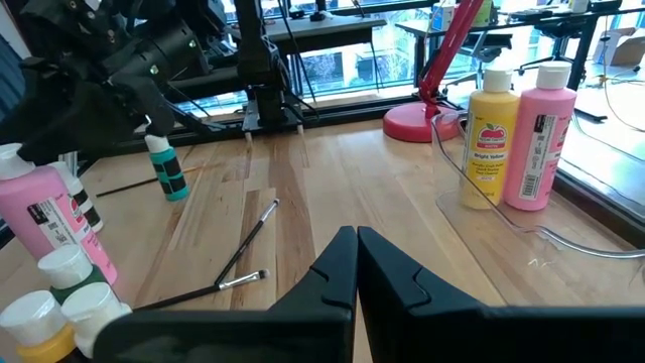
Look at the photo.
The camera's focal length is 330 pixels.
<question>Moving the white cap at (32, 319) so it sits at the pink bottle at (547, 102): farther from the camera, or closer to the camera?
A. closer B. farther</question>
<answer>B</answer>
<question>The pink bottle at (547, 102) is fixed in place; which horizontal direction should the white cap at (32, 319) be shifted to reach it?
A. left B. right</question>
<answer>B</answer>
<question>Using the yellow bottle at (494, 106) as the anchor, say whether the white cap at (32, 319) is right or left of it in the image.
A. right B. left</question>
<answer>B</answer>
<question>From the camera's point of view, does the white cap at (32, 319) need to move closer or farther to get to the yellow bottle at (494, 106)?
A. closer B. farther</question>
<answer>B</answer>
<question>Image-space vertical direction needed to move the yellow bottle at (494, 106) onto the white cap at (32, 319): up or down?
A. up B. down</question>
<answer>B</answer>
